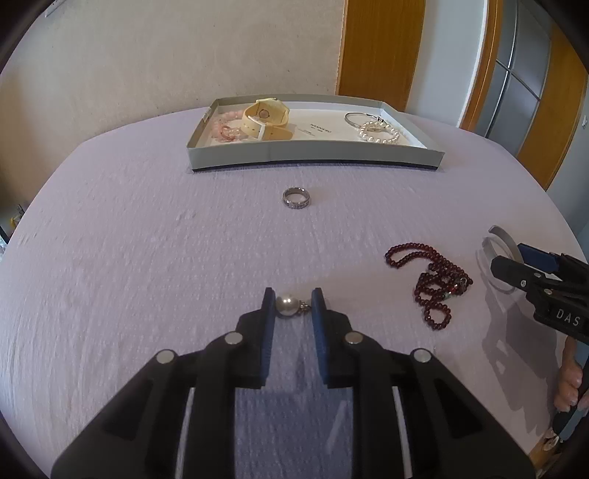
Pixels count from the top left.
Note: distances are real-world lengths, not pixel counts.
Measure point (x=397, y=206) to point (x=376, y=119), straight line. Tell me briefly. Straight-line distance, point (x=397, y=206) to point (x=376, y=119): 23.0 centimetres.
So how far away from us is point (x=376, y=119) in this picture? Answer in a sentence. From the viewpoint of this photo, point (x=376, y=119) is 33.1 centimetres away.
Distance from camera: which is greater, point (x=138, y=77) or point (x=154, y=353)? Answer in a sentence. Between point (x=138, y=77) and point (x=154, y=353), the more distant from the lens is point (x=138, y=77).
